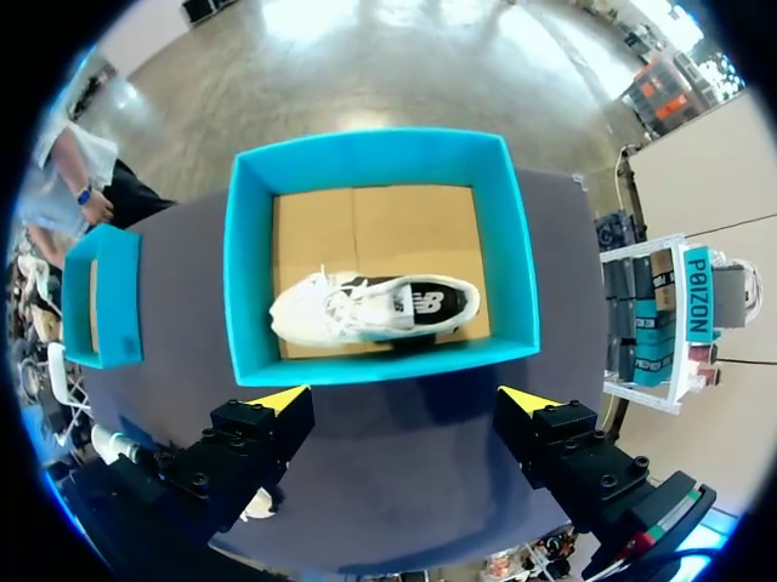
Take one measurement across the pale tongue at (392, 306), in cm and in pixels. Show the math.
True span ≈ 6.6 cm
Opposite edges: (357, 306), (412, 306)
Apparent span = 412 - 357 = 55 px
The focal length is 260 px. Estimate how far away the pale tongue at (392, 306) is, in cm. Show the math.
Depth = focal length * true span / apparent span = 260 * 6.6 / 55 = 31.2 cm
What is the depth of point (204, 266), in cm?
37.4
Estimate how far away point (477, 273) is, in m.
0.421
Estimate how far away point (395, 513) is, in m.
0.388
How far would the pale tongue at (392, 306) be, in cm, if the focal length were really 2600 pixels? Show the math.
Depth = focal length * true span / apparent span = 2600 * 6.6 / 55 = 312.0 cm
